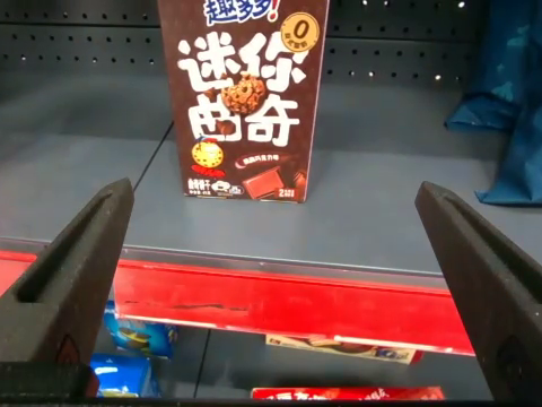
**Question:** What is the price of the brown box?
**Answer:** Can't tell from the photo.

**Question:** Compute the norm of the vector from the spot at pixel (50, 327) to the spot at pixel (523, 271). (Unit: cm) No need to be exact.
**Answer:** 10 centimetres

**Question:** For this image, determine the depth of the spot at pixel (540, 140). (Unit: cm) No need to be exact.
**Answer:** 28 centimetres

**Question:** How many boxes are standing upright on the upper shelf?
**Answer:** There is one box standing upright on the upper shelf.

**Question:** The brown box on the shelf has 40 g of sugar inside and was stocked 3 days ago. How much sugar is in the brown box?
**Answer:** The brown box has 40 g of sugar inside.

**Question:** How far is it from the spot at pixel (346, 256) over to the brown cookie box at (243, 96) in cm? No need to be exact.
**Answer:** 12 centimetres

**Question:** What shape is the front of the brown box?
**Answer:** A tall rectangle.

